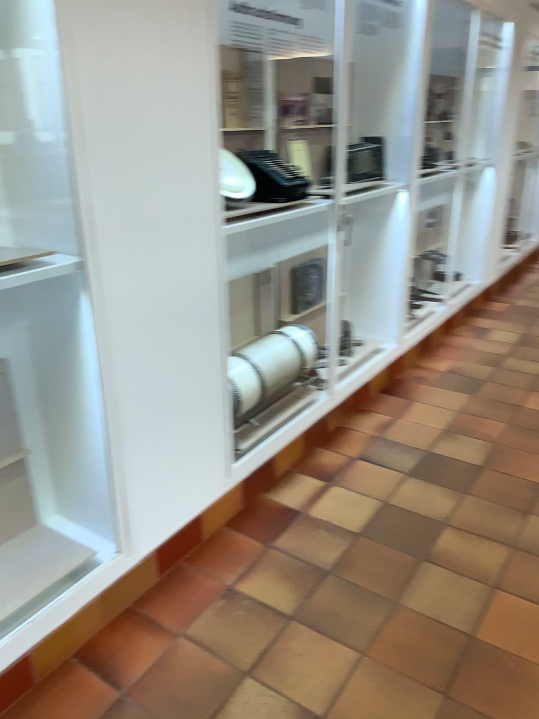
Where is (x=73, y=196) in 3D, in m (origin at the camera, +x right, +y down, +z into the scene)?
(-0.52, -0.42, 1.60)

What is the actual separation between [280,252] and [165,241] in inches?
47.6

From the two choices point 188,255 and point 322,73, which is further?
point 322,73

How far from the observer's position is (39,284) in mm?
1776

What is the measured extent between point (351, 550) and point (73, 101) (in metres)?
1.74

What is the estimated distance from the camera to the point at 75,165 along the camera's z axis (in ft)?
5.20

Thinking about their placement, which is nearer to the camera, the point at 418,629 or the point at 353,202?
the point at 418,629

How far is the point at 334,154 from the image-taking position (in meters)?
3.12

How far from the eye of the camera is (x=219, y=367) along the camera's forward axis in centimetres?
215

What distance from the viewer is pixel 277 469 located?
8.96ft

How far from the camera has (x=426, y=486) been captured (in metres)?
2.60

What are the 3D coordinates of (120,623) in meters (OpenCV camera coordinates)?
(-0.47, 0.87, 1.90)

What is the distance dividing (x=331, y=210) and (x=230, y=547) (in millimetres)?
1852

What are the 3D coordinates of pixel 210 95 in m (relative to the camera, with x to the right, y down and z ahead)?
(-0.18, -0.78, 1.82)

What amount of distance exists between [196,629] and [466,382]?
2353 millimetres

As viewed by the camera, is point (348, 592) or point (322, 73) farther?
point (322, 73)

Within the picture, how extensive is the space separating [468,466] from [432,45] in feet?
7.03

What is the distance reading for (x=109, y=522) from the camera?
6.48 ft

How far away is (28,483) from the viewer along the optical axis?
202 cm

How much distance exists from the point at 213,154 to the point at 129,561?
137 cm

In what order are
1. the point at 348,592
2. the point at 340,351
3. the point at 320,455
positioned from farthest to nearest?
the point at 340,351
the point at 320,455
the point at 348,592

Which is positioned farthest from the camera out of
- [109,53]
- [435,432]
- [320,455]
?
[435,432]

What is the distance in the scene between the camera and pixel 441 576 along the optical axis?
2.08 metres
